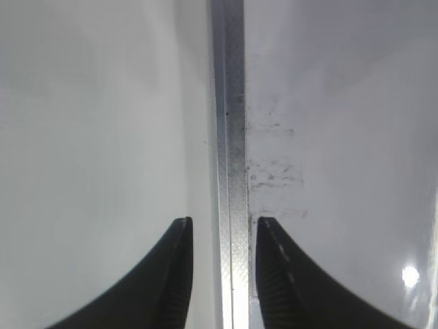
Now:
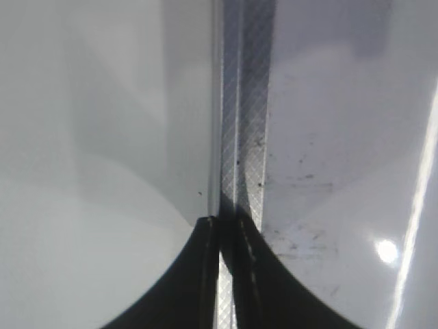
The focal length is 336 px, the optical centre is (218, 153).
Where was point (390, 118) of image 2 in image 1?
[328, 82]
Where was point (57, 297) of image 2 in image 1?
[109, 212]
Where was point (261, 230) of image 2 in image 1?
[247, 164]
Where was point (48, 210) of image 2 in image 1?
[105, 148]
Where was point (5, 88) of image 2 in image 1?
[83, 68]
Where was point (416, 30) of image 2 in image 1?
[338, 23]
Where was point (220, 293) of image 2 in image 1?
[220, 214]
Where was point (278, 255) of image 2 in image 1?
[261, 184]
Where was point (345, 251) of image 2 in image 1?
[309, 181]
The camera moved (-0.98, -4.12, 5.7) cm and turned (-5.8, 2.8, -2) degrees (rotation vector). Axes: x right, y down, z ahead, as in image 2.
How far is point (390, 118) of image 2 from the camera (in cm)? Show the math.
In image 1: (328, 82)
Lens distortion: small
Corrected for the turn = (328, 82) rotated by (5.8, -2.8, 2) degrees = (316, 51)
Disparity in x = 316 - 390 = -74 px
Pixels from centre = 316 - 218 = 98 px
Depth = (focal length * move right - pixels from centre * move ahead) / disparity = (336 * (-0.98) - 98 * 5.7) / (-74) = (-329.28 - 558.6) / (-74) = -887.88 / (-74) = 12.0 cm
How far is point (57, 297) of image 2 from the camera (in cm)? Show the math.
In image 1: (109, 212)
Lens distortion: small
Corrected for the turn = (109, 212) rotated by (5.8, -2.8, 2) degrees = (91, 174)
Disparity in y = 174 - 297 = -123 px
Pixels from centre = 174 - 153 = 21 px
Depth = (focal length * move down - pixels from centre * move ahead) / disparity = (336 * (-4.12) - 21 * 5.7) / (-123) = (-1384.32 - 119.7) / (-123) = -1504.02 / (-123) = 12.2 cm
